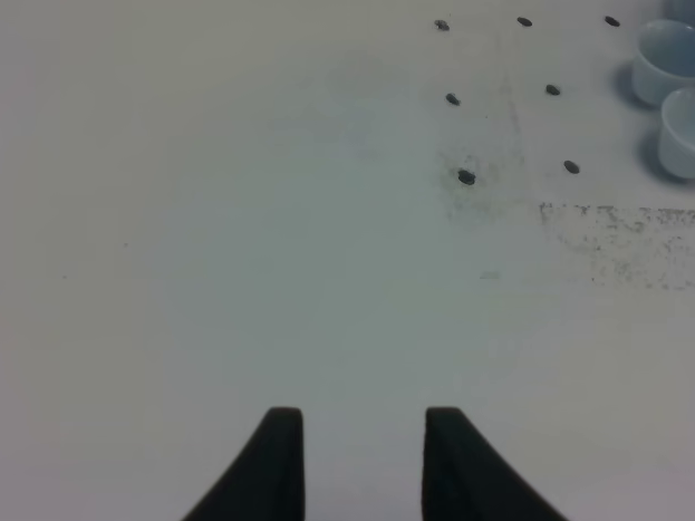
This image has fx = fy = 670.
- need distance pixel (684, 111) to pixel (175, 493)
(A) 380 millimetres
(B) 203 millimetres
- (A) 380 millimetres
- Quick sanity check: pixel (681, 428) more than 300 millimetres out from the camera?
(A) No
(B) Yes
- (B) Yes
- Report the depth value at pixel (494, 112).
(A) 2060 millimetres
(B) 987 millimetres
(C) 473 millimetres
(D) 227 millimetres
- (C) 473 millimetres
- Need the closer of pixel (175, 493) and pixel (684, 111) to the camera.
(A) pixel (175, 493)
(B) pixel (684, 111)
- (A) pixel (175, 493)
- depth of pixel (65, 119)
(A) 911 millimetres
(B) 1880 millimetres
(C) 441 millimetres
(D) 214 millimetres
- (C) 441 millimetres
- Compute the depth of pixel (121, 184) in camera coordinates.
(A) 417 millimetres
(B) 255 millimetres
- (A) 417 millimetres
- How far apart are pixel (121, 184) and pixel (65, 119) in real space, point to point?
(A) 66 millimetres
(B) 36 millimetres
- (A) 66 millimetres
